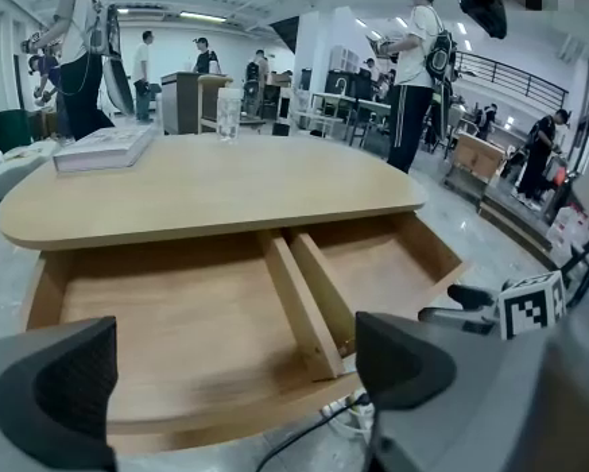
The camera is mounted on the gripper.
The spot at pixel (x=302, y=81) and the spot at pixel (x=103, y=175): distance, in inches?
Roughly 204.2 in in a straight line.
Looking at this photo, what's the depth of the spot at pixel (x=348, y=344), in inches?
8.9 in or so.
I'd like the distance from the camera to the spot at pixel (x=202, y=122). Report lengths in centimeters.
Looks like 119.2 cm.
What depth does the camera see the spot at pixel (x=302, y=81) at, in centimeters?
I'd say 406.2 cm.
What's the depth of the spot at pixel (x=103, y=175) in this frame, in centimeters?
Estimated at 23.9 cm.
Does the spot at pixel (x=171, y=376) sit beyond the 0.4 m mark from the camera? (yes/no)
no
